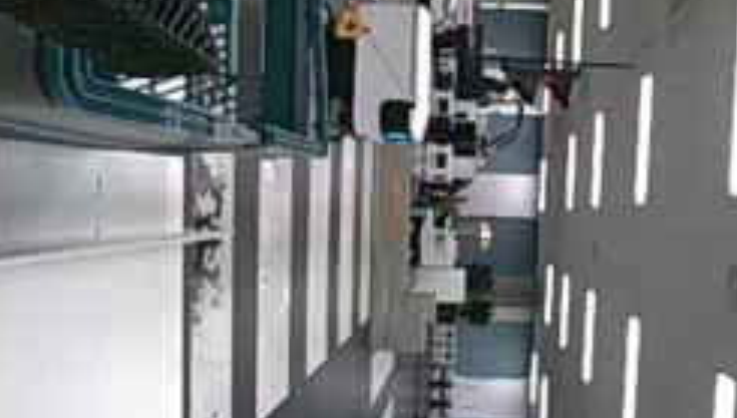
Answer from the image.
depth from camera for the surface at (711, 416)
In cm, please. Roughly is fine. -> 405 centimeters
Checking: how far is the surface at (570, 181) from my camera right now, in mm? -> 10444 millimeters
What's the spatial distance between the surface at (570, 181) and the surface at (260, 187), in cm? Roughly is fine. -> 820 centimeters
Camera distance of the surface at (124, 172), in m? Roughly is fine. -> 0.54 meters
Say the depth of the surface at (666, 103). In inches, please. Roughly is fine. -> 219 inches
